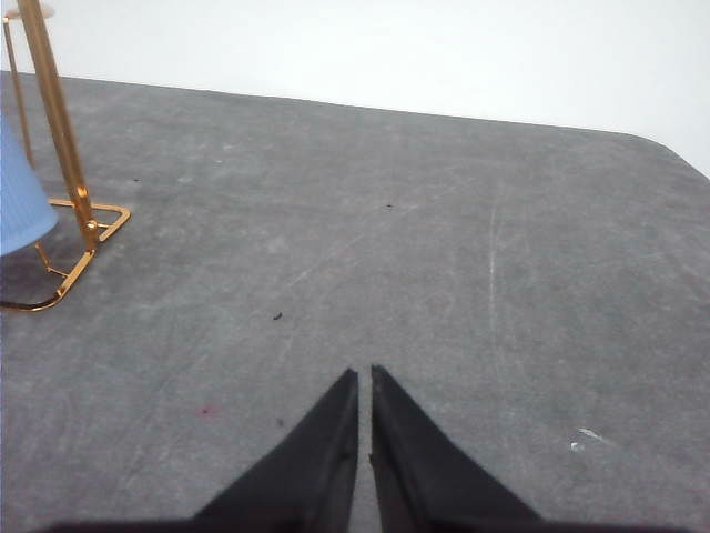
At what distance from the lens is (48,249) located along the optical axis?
349mm

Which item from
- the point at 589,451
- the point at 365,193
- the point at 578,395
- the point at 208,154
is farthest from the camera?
the point at 208,154

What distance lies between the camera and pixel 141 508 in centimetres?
20.6

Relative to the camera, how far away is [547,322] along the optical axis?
0.332m

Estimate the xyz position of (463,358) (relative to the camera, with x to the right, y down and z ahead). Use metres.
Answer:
(0.058, 0.055, 0.297)

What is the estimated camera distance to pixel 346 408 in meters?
0.100

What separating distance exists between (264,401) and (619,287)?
275 mm

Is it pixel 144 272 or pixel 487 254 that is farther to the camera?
pixel 487 254

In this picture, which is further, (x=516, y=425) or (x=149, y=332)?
(x=149, y=332)

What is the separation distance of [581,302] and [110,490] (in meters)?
0.305

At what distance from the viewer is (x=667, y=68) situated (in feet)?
2.155

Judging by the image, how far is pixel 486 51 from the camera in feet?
2.157

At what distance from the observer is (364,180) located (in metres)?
0.495

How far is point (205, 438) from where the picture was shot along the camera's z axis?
0.236 m

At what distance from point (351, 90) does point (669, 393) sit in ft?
1.782

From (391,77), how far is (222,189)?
1.104 feet

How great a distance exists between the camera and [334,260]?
1.217ft

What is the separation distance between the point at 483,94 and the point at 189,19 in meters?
0.398

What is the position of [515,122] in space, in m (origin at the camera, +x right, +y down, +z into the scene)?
(0.210, -0.198, 0.702)

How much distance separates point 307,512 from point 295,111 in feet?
2.083

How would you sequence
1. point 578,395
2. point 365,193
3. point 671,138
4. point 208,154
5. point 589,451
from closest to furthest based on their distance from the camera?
point 589,451, point 578,395, point 365,193, point 208,154, point 671,138

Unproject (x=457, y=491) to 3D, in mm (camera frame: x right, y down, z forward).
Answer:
(13, 32, 72)

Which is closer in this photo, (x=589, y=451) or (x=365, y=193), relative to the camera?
(x=589, y=451)
